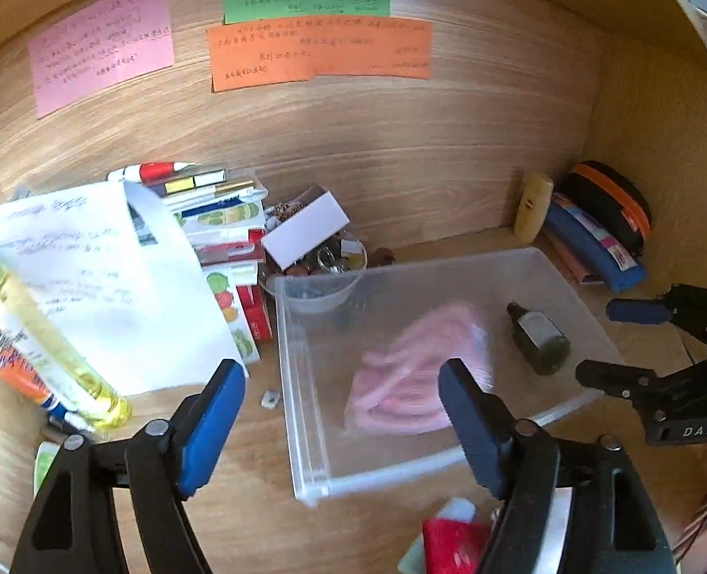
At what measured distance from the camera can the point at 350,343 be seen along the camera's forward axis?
0.294 metres

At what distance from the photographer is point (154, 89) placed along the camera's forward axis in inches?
7.50

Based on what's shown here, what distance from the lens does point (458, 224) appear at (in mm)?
412

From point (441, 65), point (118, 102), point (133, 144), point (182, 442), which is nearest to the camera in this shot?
point (182, 442)

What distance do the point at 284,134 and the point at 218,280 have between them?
0.149m

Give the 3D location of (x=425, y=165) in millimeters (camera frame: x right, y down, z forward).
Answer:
(83, -138, 336)

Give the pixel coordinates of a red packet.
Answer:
(451, 552)

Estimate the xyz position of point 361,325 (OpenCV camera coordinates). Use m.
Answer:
(0.007, 0.036, 0.305)

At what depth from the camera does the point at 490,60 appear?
0.863 feet

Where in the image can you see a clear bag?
[415, 376]

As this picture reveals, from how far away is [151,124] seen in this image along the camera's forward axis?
0.210m

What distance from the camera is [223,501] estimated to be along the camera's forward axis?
0.600ft

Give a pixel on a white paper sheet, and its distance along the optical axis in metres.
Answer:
(99, 278), 0.115 metres

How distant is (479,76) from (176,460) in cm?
39.3

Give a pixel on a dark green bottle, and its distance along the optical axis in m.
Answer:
(539,335), 0.246 m

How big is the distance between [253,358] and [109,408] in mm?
146

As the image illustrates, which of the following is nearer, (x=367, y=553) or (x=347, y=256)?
(x=367, y=553)

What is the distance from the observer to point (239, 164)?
0.269 meters

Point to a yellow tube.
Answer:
[47,340]

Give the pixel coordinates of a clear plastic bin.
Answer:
(291, 361)

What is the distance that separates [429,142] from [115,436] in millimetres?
435

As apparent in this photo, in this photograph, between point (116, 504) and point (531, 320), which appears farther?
point (531, 320)

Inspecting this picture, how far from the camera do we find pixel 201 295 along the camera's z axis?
0.620ft
